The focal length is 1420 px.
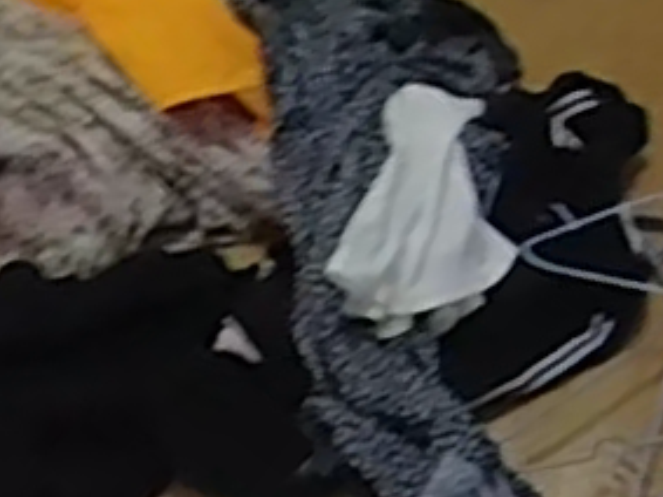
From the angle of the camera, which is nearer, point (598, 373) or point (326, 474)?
point (326, 474)

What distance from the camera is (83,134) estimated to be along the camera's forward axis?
112.8cm

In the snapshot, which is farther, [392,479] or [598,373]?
[598,373]

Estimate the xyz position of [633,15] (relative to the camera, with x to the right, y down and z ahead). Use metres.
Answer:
(0.294, -0.226, 1.376)

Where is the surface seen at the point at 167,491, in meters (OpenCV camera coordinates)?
(-0.117, 0.174, 1.020)

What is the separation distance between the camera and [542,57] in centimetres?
143.6

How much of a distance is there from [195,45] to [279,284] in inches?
7.77

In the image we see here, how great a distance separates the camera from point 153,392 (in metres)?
1.04

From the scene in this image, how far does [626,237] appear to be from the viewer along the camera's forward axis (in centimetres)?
110.7

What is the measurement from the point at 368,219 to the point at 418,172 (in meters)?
0.06

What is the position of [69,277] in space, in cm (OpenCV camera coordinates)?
(-19.9, 2.3, 110.7)

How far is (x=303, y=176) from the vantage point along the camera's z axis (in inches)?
42.94

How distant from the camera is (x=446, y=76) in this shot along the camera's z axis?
1215 millimetres

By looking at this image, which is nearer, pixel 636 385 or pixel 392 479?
pixel 392 479

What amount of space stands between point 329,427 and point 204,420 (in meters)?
0.11

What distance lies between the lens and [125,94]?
3.835ft

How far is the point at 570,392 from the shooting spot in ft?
3.51

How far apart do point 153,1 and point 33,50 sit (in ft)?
0.43

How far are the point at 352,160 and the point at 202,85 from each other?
15.1 centimetres

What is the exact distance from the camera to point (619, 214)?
3.674ft

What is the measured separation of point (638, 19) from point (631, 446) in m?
0.53
